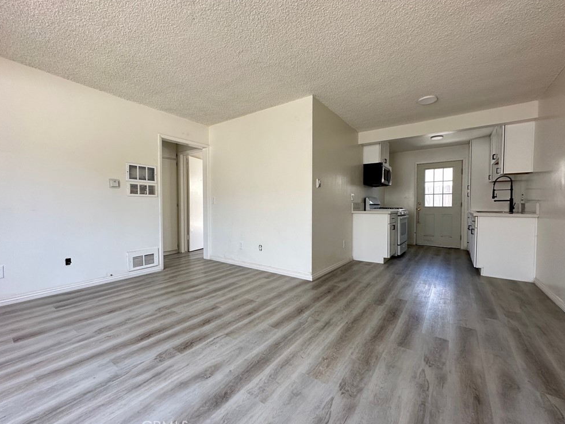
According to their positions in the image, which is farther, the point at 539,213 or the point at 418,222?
the point at 418,222

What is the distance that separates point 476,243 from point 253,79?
3799 mm

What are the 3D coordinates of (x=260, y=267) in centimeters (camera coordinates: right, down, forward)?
(-35, 88, 369)

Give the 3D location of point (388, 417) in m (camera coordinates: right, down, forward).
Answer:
(0.51, 0.98, 1.09)

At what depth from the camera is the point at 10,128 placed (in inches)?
95.4

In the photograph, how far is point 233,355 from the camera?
5.16 ft

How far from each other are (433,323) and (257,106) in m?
3.36

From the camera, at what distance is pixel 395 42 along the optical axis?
79.6 inches

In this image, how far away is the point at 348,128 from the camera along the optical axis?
4.14m

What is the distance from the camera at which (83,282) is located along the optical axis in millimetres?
2890

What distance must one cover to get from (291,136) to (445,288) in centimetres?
277

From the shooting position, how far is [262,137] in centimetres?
361

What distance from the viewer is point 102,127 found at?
306 cm

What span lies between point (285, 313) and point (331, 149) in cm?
250

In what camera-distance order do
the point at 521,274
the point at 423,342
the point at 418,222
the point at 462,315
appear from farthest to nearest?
the point at 418,222 → the point at 521,274 → the point at 462,315 → the point at 423,342

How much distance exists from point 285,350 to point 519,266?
11.4ft

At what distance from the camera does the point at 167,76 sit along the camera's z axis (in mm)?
2652

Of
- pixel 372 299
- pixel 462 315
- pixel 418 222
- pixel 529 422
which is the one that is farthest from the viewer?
pixel 418 222

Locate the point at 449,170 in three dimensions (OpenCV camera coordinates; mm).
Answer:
(4026, -1010, 5504)

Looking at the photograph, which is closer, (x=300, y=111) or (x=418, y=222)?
(x=300, y=111)

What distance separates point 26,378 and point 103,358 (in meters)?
0.36

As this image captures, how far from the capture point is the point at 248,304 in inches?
94.5

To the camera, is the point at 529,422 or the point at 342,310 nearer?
the point at 529,422
